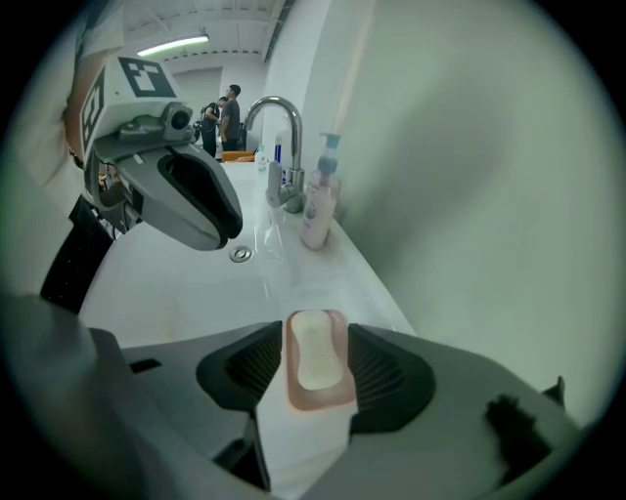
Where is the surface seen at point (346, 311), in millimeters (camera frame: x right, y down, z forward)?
(48, 91, 209)

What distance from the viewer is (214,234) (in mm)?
94

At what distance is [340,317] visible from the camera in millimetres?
192

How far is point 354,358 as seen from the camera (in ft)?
0.269

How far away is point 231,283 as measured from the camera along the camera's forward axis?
1.097 feet

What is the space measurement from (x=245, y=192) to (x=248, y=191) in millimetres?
12

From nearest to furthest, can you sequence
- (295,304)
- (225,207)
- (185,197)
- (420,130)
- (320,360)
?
1. (185,197)
2. (225,207)
3. (320,360)
4. (295,304)
5. (420,130)

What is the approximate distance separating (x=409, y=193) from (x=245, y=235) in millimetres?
489

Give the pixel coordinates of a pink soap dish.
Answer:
[320, 399]

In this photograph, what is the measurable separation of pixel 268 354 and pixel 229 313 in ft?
0.884

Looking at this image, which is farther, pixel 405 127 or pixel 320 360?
pixel 405 127

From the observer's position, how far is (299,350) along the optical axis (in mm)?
150

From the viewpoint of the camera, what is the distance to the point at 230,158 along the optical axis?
144.2 centimetres

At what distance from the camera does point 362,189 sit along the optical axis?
0.422 meters

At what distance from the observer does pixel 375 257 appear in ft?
1.343

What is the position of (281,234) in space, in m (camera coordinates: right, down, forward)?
(-0.069, -0.032, 0.299)

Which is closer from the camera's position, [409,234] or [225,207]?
[225,207]

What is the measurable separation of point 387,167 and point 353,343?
16.39 inches
